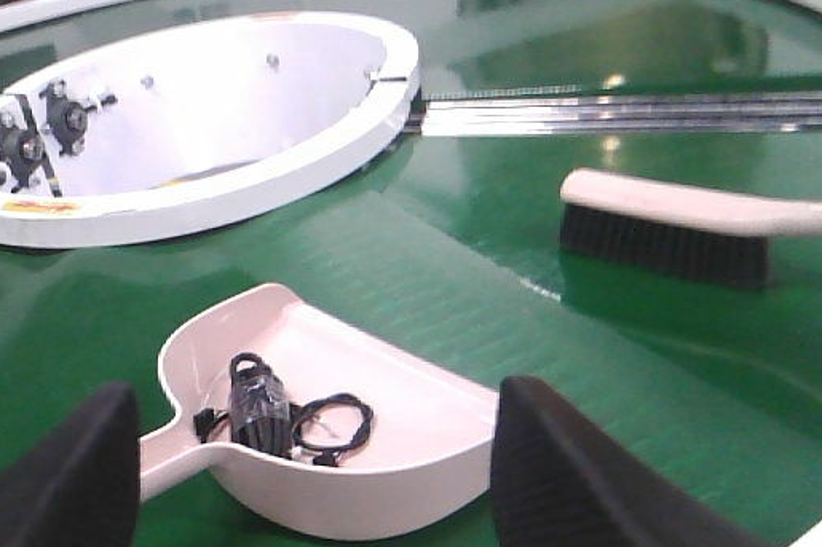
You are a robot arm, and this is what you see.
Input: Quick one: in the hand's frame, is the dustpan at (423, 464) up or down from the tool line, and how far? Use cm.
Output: Move the gripper 16.7 cm down.
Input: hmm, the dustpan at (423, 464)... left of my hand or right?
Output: Right, no doubt.
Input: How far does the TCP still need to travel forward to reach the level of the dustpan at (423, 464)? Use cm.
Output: Something like 20.5 cm.
